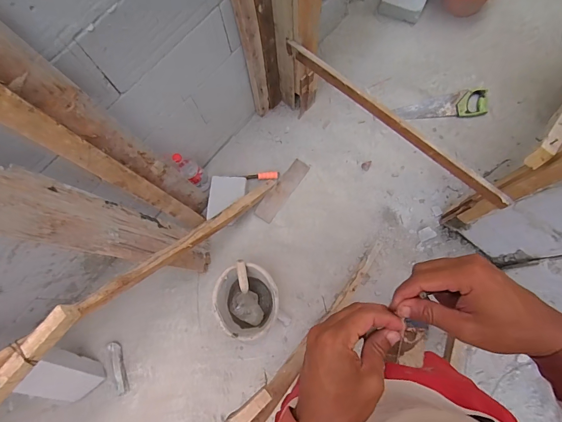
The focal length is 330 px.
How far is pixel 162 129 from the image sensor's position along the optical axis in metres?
1.082

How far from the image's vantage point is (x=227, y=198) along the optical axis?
136.3cm

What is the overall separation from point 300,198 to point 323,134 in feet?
1.003

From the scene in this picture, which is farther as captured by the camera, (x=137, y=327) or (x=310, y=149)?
(x=310, y=149)

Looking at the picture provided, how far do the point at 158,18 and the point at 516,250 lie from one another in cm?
129.9

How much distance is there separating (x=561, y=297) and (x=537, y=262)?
0.195 meters

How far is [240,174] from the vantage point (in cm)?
142.4

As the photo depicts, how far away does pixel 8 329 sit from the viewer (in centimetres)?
108.8

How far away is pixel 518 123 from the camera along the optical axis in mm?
1466

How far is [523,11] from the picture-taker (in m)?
1.573

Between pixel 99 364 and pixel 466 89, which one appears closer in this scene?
pixel 99 364

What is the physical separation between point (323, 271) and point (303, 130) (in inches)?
24.41

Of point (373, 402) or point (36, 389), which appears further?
point (36, 389)

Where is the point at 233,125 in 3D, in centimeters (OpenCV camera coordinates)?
(-20.4, -36.3, 141.6)

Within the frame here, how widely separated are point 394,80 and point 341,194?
0.614 meters

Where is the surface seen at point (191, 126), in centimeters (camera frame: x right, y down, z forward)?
(-32.4, -30.6, 120.3)

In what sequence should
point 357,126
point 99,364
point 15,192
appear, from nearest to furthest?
point 15,192 < point 99,364 < point 357,126

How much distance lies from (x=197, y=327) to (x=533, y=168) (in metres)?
1.202

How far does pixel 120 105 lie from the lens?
35.24 inches

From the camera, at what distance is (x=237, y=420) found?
63.4cm

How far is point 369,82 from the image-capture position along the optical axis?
155.6 centimetres

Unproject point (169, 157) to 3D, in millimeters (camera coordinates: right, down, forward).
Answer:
(-387, -187, 1157)

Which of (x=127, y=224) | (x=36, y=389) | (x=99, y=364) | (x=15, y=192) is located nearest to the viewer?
(x=15, y=192)
